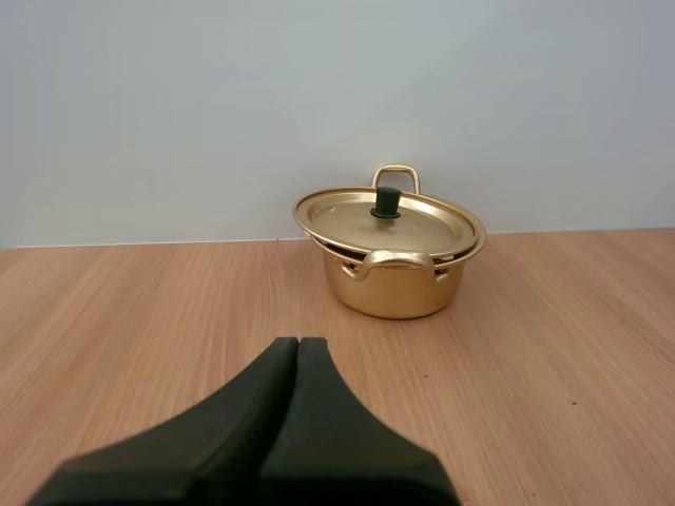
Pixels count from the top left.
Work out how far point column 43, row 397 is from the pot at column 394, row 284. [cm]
Approximately 26.7cm.
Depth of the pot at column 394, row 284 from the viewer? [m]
Depth: 0.330m.
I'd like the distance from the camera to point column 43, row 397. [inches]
Approximately 11.2in.
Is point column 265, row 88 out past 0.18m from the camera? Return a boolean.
True
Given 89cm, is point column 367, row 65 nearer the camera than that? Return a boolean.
True
